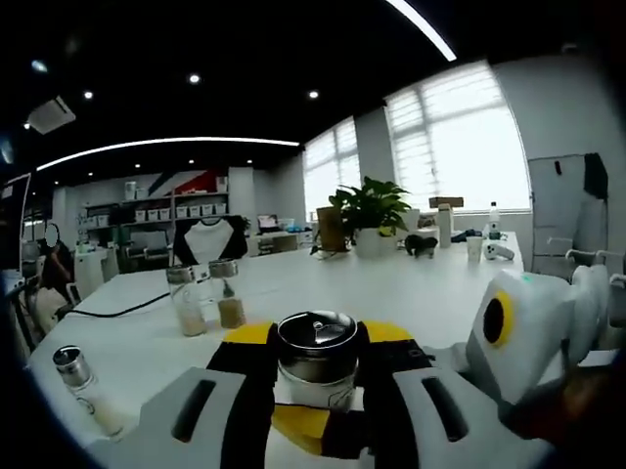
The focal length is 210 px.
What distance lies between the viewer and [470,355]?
84mm

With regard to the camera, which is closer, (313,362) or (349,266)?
(313,362)

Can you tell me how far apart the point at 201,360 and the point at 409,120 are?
293.2 cm

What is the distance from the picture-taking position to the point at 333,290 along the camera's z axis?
1.679ft

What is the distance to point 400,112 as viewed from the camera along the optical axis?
2.306 metres

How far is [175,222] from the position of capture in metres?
3.974

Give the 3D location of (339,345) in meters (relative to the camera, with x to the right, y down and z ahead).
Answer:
(0.009, 0.053, 0.086)

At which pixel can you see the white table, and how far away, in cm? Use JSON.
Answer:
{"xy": [411, 283], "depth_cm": 49.1}

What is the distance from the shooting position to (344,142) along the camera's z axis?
131.47 inches

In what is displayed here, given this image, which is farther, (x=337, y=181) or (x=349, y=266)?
(x=337, y=181)

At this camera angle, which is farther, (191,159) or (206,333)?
(191,159)

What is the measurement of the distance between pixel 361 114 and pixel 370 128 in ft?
1.088

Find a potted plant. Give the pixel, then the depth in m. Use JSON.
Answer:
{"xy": [370, 213], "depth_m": 0.896}

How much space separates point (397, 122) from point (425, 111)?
0.471 metres

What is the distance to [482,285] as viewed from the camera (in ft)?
1.212

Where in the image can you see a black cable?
(111,316)

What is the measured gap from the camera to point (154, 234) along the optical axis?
337.3 centimetres

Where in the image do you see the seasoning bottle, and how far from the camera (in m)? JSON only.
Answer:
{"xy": [316, 337], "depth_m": 0.093}

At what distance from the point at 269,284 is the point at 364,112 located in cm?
314.0

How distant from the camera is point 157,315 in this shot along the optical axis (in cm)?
33.3

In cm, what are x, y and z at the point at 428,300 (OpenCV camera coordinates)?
(22.8, 14.3, 37.1)
